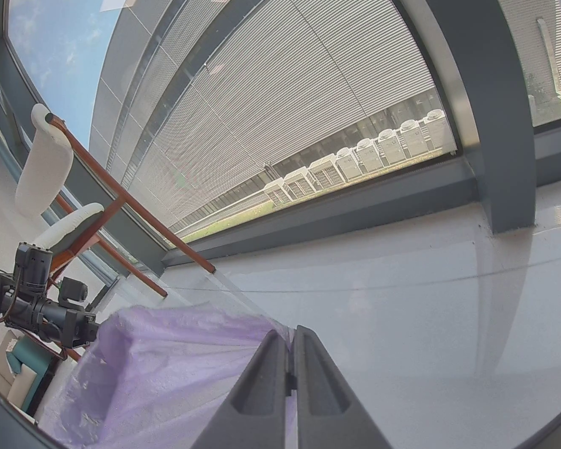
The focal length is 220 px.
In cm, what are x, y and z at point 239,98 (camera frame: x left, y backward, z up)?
(8.4, -38.9, 24.5)

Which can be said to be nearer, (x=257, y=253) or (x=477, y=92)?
(x=477, y=92)

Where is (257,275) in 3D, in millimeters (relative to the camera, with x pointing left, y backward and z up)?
(58, -537, -125)

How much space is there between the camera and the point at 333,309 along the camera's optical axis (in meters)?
0.32

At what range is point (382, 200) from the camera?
0.35 metres

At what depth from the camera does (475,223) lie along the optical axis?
0.24 m

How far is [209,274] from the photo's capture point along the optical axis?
73.2 centimetres

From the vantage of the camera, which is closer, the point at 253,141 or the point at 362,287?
the point at 362,287

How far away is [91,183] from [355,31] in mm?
1332

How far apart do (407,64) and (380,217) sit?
9.81 inches

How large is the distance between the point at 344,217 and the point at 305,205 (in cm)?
14.3

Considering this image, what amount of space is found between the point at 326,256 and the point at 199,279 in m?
0.53

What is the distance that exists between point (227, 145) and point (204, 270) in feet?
1.61

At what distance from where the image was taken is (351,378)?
0.747 feet

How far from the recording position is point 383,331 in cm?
24.3

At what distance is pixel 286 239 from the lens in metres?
0.52

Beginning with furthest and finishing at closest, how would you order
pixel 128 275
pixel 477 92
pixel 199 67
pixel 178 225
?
pixel 128 275 > pixel 178 225 > pixel 199 67 > pixel 477 92

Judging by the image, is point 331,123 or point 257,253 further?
point 257,253

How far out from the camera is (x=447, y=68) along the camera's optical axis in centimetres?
16.5

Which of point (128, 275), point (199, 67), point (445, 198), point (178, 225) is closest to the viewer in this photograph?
point (445, 198)

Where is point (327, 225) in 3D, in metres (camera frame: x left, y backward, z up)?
(-0.093, -0.432, -0.003)

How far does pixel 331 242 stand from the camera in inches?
17.29

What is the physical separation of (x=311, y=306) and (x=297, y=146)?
0.30 meters
